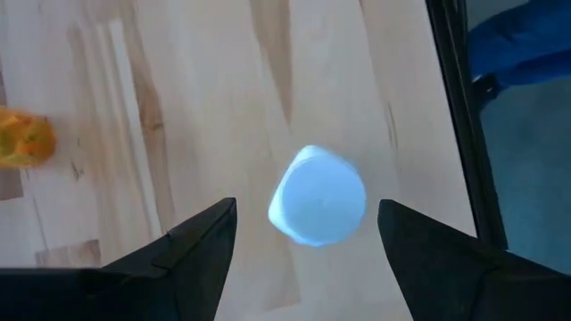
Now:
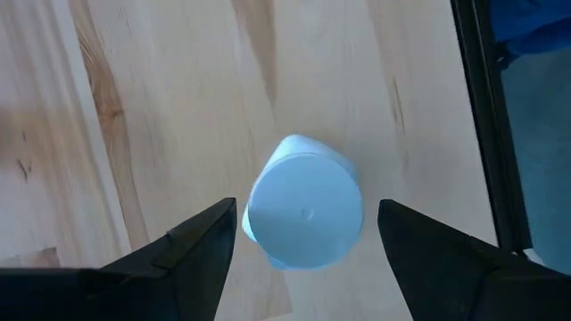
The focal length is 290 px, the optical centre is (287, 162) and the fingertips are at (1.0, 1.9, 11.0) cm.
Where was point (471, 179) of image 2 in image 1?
[454, 188]
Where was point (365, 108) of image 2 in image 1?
[365, 125]
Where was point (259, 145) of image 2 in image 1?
[277, 155]
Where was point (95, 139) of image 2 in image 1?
[138, 146]
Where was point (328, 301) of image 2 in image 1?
[332, 292]
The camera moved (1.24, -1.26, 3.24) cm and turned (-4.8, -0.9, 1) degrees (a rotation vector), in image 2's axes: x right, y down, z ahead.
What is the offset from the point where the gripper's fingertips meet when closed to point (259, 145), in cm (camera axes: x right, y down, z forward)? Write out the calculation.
Same point in image 1: (277, 155)
Lens distortion: small
Corrected for the turn = (277, 155) rotated by (4.8, 0.9, -1) degrees = (281, 131)
Parallax in x = 281 − 259 = 22 px
Pixels from centre = 281 − 287 = -6 px
Depth = (focal length × move right − pixels from centre × move ahead) / parallax = (290 × 1.24 − (-6) × 3.24) / 22 = (359.6 − (-19.44)) / 22 = 379.04 / 22 = 17.2 cm
Right of the camera = (x − centre x) × depth / focal length = (259 − 287) × 17.2 / 290 = -1.7 cm
Down from the camera = (y − centre y) × depth / focal length = (145 − 162) × 17.2 / 290 = -1.0 cm
Offset = (right, down, depth) − fingertips = (-1.7, -1.0, 17.2) − (1.0, 1.9, 11.0) = (-2.7, -2.9, 6.2) cm
Between the fingers? no
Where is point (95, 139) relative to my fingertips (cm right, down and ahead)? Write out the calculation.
Same point in image 1: (138, 146)
Lens distortion: small
Corrected for the turn = (138, 146) rotated by (4.8, 0.9, -1) degrees = (142, 124)
Parallax in x = 142 − 95 = 47 px
Pixels from centre = 142 − 287 = -145 px
Depth = (focal length × move right − pixels from centre × move ahead) / parallax = (290 × 1.24 − (-145) × 3.24) / 47 = (359.6 − (-469.8)) / 47 = 829.4 / 47 = 17.6 cm
Right of the camera = (x − centre x) × depth / focal length = (95 − 287) × 17.6 / 290 = -11.7 cm
Down from the camera = (y − centre y) × depth / focal length = (139 − 162) × 17.6 / 290 = -1.4 cm
Offset = (right, down, depth) − fingertips = (-11.7, -1.4, 17.6) − (1.0, 1.9, 11.0) = (-12.7, -3.3, 6.6) cm
Between the fingers? no
